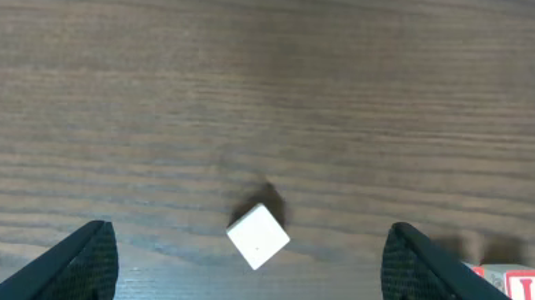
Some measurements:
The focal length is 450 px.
(1) If the block at <521, 282> were pushed directly away from the plain pale cube at <259, 237>, would it move to the left or right in the image?
A. right
B. left
Solution: A
(2) Were the plain pale cube at <259, 237> and the block at <521, 282> swapped, would the camera then see the plain pale cube at <259, 237> to the left or right of the block at <521, 282>?
A. left
B. right
Solution: B
